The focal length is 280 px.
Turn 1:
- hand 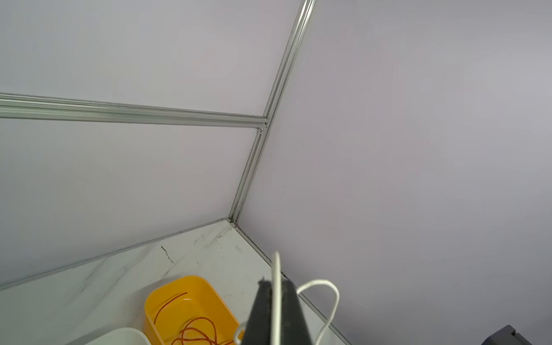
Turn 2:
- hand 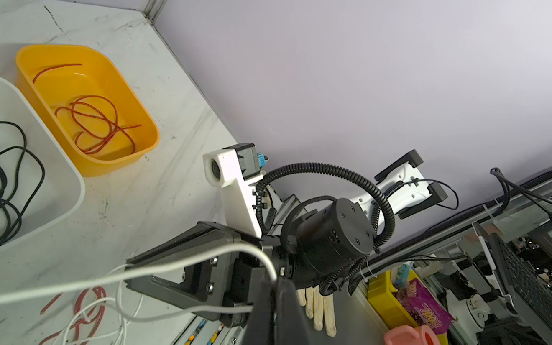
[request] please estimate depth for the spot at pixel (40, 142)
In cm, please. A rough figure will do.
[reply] 43 cm
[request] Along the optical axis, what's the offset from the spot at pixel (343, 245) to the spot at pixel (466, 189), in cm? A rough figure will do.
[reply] 41 cm
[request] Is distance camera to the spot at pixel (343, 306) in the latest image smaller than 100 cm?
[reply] yes
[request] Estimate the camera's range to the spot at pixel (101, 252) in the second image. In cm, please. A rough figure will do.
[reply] 46 cm
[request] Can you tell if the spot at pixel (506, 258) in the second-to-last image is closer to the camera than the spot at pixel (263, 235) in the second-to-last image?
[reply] yes
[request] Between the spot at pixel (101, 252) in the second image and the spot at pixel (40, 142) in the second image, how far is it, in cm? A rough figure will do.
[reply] 18 cm
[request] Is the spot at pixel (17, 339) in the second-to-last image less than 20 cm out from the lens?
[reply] no
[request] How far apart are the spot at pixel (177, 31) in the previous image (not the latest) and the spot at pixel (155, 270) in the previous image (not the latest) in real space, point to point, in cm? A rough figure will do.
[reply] 59 cm
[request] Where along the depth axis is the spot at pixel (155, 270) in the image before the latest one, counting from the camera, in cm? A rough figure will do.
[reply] 80 cm
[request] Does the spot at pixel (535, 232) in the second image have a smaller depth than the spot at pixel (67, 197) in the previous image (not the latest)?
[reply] yes
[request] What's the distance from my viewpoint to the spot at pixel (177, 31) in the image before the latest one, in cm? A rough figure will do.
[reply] 62 cm
